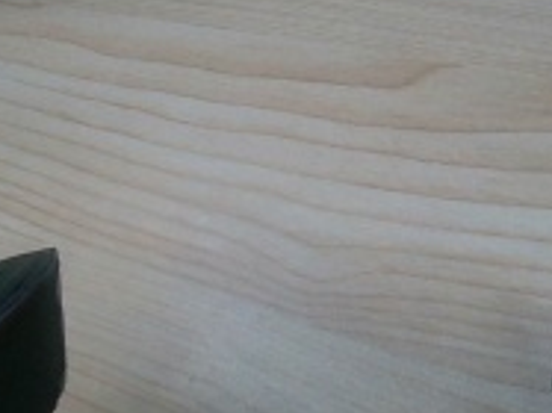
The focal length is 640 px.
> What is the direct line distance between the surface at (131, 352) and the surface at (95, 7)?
about 13.1 centimeters
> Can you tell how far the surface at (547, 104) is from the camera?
about 16.0 centimeters
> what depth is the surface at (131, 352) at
about 12.8 centimeters
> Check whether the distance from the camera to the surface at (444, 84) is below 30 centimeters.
yes
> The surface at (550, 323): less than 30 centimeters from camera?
yes
